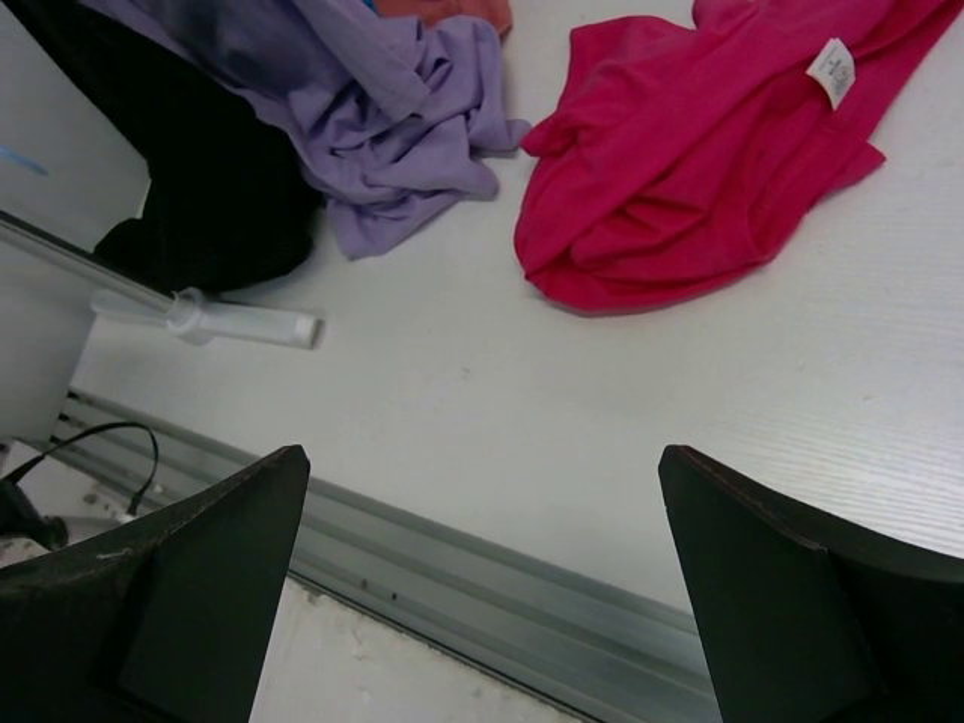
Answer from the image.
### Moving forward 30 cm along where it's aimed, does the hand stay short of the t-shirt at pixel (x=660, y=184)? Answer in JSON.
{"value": false}

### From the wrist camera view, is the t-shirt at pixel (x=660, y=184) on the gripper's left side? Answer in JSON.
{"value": false}

